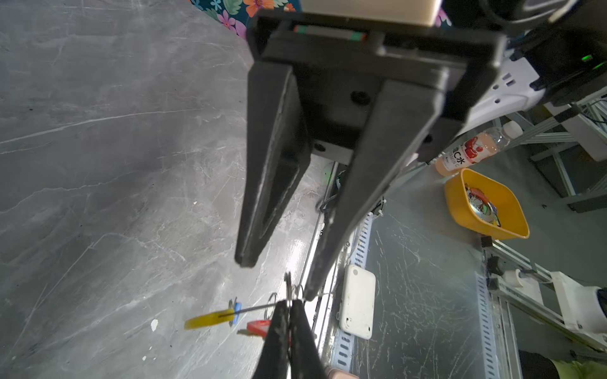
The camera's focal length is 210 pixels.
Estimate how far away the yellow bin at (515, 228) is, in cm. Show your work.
Real span ≈ 26.2 cm
Opposite edges: (444, 187), (528, 226)
Span in pixels = √((528 − 444)² + (226 − 187)²) = 93 px
Depth = focal length × real span ÷ span in pixels = 210 × 26.2 ÷ 93 = 59.2 cm
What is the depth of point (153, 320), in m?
0.298
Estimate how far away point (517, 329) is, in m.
0.554
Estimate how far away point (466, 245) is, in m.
0.596
